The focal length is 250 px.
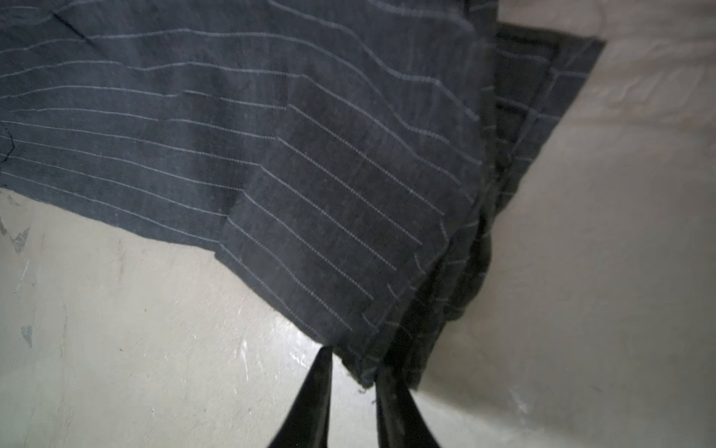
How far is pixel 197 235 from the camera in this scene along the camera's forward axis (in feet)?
0.444

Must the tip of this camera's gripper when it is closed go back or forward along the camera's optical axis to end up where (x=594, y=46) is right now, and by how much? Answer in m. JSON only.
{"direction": "back", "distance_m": 0.022}

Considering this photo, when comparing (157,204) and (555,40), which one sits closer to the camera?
(555,40)

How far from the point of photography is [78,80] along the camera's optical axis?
0.501ft

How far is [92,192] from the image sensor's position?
0.513 ft

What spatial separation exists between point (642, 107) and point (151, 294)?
0.238 m

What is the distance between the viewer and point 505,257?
0.092 m

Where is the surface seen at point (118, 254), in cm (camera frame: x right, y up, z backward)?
(-15.1, -2.0, -16.0)

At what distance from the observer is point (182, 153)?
12.8cm

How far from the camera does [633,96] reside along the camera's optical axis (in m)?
0.078

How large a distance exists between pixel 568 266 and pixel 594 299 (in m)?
0.013

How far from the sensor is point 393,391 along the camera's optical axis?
2.78 inches

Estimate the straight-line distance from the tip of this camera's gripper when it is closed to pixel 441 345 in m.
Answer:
0.037

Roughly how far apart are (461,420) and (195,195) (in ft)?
0.510

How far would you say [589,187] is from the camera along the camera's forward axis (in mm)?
83

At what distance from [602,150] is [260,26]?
0.425 feet

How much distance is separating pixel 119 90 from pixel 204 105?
0.228ft

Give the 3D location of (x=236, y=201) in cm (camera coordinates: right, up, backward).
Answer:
(-5.8, 0.9, -12.5)

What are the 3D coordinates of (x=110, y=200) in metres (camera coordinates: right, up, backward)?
(-0.148, 0.012, -0.153)

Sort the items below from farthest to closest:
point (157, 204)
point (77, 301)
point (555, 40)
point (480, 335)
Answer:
point (77, 301)
point (157, 204)
point (480, 335)
point (555, 40)

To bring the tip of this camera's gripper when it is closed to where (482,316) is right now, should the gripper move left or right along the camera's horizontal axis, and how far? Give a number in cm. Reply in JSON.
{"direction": "right", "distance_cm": 5.0}

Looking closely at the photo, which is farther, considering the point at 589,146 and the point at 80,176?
the point at 80,176

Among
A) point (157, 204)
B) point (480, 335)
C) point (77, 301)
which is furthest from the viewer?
point (77, 301)

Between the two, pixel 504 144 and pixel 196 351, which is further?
pixel 196 351

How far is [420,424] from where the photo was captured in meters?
0.061

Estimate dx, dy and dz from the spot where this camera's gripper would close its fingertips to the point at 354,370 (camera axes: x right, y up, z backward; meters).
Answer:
(0.001, -0.003, -0.003)

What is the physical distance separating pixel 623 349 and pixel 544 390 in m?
0.028
